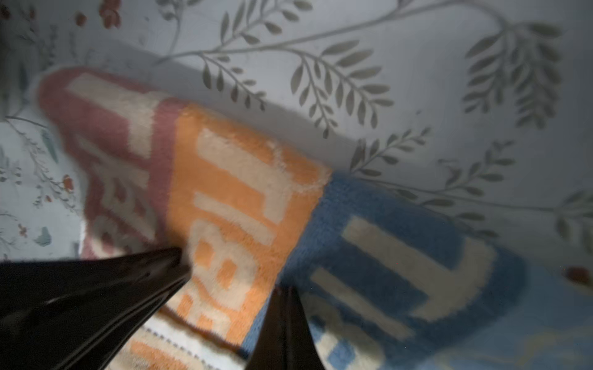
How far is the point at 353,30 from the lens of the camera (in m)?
0.073

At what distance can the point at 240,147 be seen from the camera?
0.078 metres

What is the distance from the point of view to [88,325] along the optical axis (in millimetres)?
72

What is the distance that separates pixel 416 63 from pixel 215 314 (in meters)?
0.137

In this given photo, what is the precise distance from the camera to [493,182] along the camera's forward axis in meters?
0.069

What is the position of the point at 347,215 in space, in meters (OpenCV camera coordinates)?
(0.021, 0.011, 0.072)

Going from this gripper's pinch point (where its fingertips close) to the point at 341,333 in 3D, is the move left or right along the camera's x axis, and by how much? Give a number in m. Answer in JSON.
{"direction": "right", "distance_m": 0.024}

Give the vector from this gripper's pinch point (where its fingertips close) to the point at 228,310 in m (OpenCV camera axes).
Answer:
(-0.028, 0.011, 0.011)

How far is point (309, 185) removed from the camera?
7.3cm

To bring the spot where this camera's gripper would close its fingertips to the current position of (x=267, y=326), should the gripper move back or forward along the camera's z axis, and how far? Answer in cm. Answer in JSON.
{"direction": "back", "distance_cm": 2.5}

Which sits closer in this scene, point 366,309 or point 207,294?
point 366,309

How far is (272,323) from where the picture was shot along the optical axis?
0.071 meters

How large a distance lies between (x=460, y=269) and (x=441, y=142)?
0.128ft

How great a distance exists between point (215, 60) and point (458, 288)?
12.1 cm

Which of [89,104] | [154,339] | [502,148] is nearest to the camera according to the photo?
[502,148]

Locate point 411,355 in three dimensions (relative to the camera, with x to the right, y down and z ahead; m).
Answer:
(0.047, 0.062, 0.078)

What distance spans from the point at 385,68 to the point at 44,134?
212mm

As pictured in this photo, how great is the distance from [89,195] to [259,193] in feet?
0.399

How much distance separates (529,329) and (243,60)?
0.431ft

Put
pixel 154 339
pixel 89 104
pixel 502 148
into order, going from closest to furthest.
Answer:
pixel 502 148 → pixel 89 104 → pixel 154 339

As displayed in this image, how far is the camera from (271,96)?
0.087 meters

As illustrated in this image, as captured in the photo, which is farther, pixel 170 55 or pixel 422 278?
pixel 170 55

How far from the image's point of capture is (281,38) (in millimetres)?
82

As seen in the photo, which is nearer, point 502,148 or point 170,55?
point 502,148

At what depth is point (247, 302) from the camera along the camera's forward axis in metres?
0.101

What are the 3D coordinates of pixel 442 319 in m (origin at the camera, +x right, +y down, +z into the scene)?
(0.052, 0.044, 0.069)

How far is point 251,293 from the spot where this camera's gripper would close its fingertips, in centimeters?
1.6
